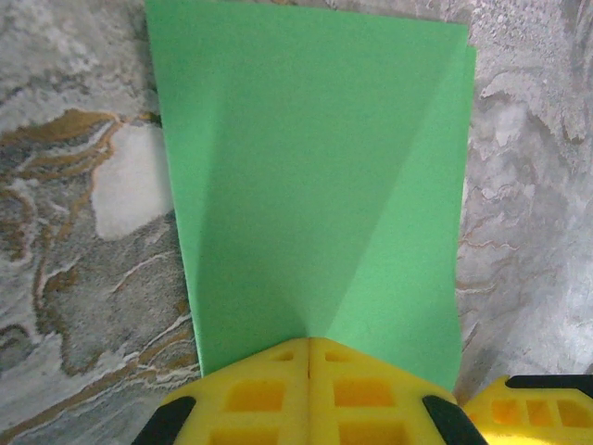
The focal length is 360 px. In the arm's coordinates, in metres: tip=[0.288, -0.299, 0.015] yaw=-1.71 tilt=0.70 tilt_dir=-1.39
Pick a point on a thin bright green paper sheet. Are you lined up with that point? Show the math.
Thin bright green paper sheet: pixel (316, 124)
Spot straight below the gripper: (303, 358)
Gap right in the picture: about 0.001 m
Gap up in the picture: about 0.058 m
Picture right, in the arm's axes = (cos(yaw), sin(yaw)) = (cos(-1.71), sin(-1.71)) = (-0.139, -0.990)
Picture up, in the arm's axes = (-sin(yaw), cos(yaw)) = (0.990, -0.139)
Move = gap right * picture right + gap up * picture up = 0.001 * (-0.139, -0.990) + 0.058 * (0.990, -0.139) = (0.057, -0.009) m
New position = tip + move = (0.288, -0.299) + (0.057, -0.009) = (0.345, -0.308) m
Length of the move = sqrt(0.057^2 + (-0.009)^2) = 0.058 m
Lined up (within 0.02 m)? 0.058 >= 0.02, so no
